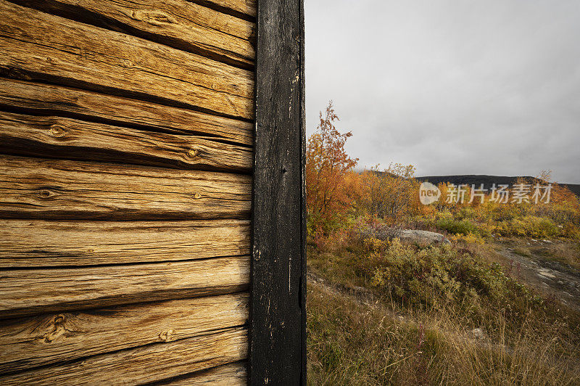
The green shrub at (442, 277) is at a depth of 322 centimetres.
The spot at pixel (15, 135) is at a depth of 81 centimetres.
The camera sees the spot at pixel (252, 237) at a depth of 98 centimetres.
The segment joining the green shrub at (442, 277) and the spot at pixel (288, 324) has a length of 304 centimetres.
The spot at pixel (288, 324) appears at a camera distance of 98 centimetres.
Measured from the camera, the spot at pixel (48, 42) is 84 centimetres away.
